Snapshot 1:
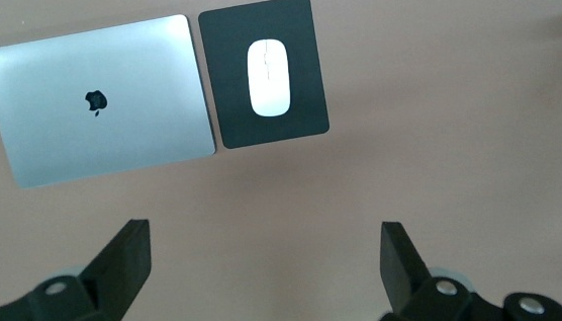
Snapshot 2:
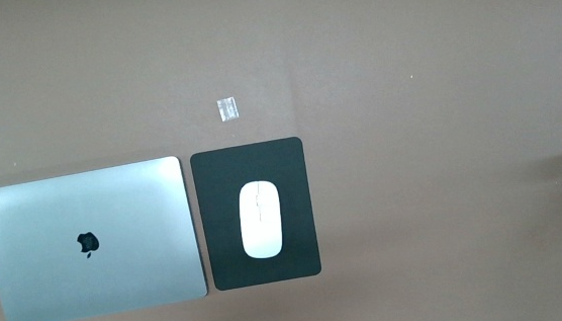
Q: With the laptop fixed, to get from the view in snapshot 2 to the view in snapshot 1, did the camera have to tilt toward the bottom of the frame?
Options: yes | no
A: yes
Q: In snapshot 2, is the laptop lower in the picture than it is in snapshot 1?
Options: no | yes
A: yes
